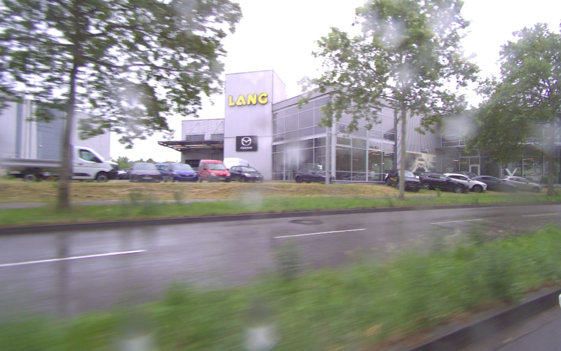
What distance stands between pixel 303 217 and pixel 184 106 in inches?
268

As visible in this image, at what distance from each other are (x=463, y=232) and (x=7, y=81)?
46.7ft

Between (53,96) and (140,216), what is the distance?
6.62 metres

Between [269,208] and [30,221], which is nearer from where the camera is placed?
[30,221]

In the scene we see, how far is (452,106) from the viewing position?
16.7 m

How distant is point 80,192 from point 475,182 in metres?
32.0

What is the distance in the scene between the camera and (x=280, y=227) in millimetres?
11075

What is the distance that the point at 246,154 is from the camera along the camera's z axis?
39.5m

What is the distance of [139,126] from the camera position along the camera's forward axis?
14509mm

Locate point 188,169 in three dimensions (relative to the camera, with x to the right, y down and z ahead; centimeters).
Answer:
(-639, -38, 2082)

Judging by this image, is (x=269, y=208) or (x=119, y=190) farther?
(x=119, y=190)

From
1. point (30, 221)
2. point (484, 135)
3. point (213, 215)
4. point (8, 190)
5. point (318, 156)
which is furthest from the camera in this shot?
point (318, 156)

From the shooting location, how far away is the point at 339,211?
39.2ft

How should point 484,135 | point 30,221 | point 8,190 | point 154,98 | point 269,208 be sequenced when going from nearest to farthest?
point 30,221
point 269,208
point 154,98
point 8,190
point 484,135

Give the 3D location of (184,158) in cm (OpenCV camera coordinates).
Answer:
(-1566, -264, 4904)

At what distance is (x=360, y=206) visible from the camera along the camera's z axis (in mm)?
12886

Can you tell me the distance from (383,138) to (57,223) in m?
33.2

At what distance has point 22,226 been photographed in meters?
7.33

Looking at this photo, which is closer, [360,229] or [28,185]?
[360,229]

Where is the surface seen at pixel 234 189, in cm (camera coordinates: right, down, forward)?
(-283, 85, 1867)

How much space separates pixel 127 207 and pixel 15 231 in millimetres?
2662

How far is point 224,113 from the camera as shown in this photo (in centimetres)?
4044

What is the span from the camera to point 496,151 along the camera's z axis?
2590cm
